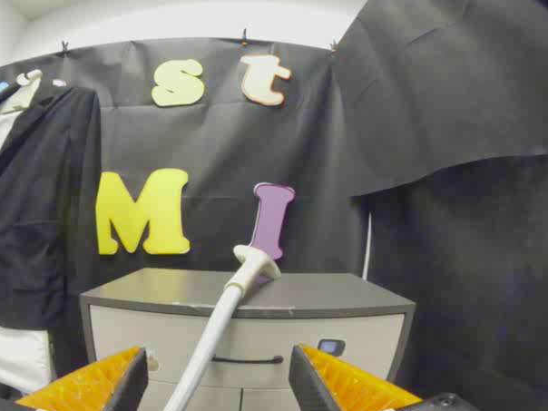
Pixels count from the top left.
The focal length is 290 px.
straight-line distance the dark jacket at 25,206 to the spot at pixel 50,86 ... 36.1cm
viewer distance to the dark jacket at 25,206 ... 41.2cm
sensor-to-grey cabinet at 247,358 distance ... 37.7cm
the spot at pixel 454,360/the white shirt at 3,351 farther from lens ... The spot at pixel 454,360
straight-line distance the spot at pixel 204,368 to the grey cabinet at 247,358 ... 9.4cm
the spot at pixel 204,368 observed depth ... 30.0cm
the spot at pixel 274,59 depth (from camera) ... 102.5cm
